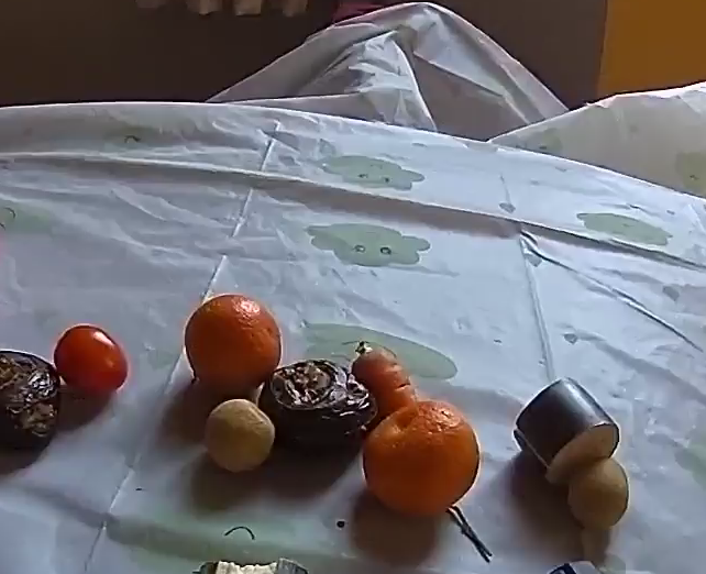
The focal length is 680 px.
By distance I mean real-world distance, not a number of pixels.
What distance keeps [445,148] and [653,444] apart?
0.296m

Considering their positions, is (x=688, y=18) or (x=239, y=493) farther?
(x=688, y=18)

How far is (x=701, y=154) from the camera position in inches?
24.80

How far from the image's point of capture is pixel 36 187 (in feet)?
1.282

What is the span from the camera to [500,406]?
0.283 metres

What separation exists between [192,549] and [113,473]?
4.4 centimetres

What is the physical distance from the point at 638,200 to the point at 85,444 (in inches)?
16.92

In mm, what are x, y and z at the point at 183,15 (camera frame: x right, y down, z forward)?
(-308, -528, 1200)

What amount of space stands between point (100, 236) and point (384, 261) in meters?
0.155

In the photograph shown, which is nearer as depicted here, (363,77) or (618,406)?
(618,406)

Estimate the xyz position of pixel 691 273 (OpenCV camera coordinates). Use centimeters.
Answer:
(22.5, -1.4, 41.0)

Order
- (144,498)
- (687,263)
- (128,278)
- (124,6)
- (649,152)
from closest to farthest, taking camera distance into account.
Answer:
(144,498)
(128,278)
(687,263)
(649,152)
(124,6)

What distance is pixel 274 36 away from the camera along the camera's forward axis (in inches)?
47.68

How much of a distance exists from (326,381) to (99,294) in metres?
0.132

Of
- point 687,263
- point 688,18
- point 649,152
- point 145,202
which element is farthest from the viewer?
point 688,18

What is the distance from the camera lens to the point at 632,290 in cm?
38.0

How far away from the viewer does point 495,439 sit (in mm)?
266

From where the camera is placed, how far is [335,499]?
22.9cm

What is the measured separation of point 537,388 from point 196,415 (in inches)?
5.93

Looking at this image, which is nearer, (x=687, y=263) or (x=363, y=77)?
(x=687, y=263)

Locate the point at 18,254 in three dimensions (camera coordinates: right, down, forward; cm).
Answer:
(-17.7, -2.1, 33.1)

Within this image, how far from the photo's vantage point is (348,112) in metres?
0.640

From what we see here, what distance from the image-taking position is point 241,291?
32.8 centimetres
